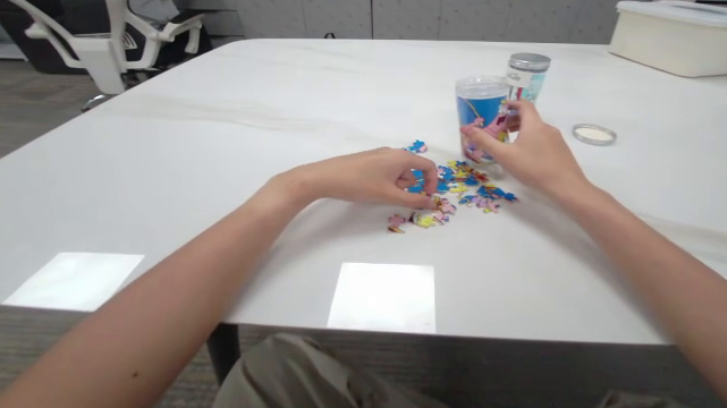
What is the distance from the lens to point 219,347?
732 millimetres

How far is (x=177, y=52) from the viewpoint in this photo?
1789 mm

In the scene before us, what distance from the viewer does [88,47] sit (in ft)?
5.140

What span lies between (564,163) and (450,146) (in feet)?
0.551

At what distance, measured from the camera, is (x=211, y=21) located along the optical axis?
1.813 meters

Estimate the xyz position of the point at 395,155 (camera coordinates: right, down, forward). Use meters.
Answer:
(0.030, -0.058, 0.315)

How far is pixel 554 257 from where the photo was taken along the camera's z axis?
1.003ft

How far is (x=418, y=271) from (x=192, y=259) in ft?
0.531

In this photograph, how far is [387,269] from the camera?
12.23 inches

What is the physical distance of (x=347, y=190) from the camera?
0.307 m

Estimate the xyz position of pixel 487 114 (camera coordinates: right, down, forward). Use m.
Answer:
(0.125, -0.117, 0.325)

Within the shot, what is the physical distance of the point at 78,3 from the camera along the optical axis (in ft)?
4.672

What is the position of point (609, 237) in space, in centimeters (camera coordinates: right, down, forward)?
(18.1, 3.2, 25.9)

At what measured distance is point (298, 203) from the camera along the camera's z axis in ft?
0.971

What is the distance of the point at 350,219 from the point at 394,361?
2.373ft

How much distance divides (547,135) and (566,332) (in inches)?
7.87
